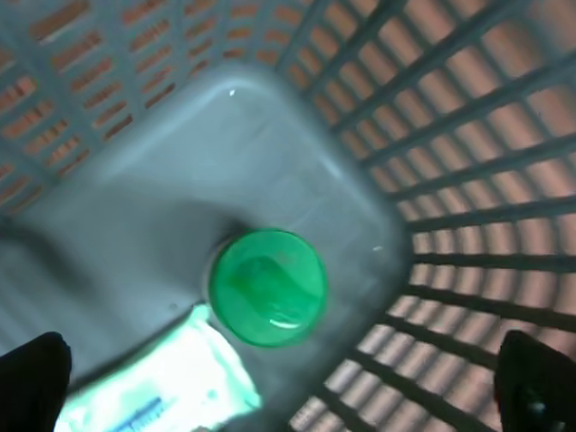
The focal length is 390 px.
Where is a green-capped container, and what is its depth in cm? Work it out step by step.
Pixel: (268, 288)
Opposite edges: (208, 275), (325, 299)
Apparent size = sqrt((325 - 208)^2 + (299 - 275)^2) = 119 px
Real size ≈ 5.5 cm
Distance from the camera = focal length * real size / apparent size = 390 * 5.5 / 119 = 18.0 cm
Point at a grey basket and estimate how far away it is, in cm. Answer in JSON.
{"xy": [510, 143], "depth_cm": 20.6}
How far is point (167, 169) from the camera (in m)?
0.294
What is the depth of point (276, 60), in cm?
29.7
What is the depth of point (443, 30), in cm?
19.2
